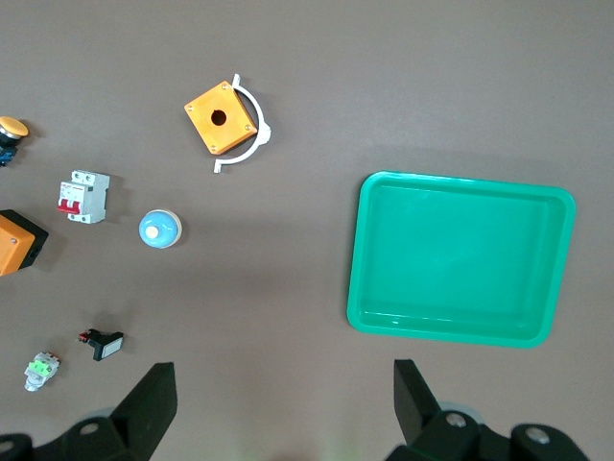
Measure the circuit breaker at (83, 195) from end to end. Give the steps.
True size ~ 7.9 cm
Edges: (80, 222), (86, 171)
Size in pixels = sqrt((86 - 80)**2 + (222 - 171)**2) = 51 px
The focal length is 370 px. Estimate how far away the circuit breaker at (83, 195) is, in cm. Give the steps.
Distance = focal length * true size / size in pixels = 370 * 7.9 / 51 = 57.3 cm
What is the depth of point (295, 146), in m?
0.590
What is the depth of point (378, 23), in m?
0.555
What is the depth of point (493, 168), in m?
0.586
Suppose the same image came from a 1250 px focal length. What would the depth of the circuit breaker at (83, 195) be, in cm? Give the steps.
Distance = focal length * true size / size in pixels = 1250 * 7.9 / 51 = 193.6 cm
